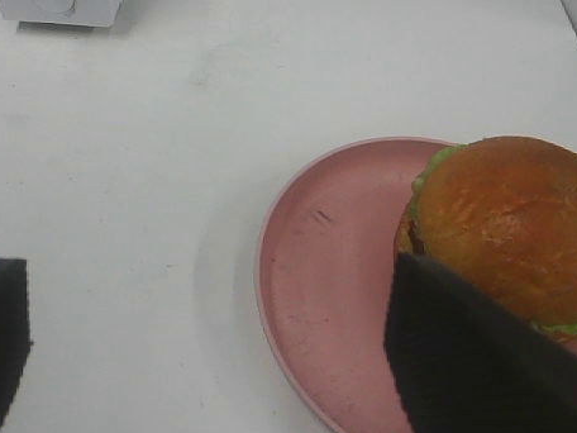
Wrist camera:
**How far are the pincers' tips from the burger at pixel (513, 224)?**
The fingertips are 8.6 in from the burger at pixel (513, 224).

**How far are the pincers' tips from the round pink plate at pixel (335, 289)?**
The fingertips are 10.9 in from the round pink plate at pixel (335, 289).

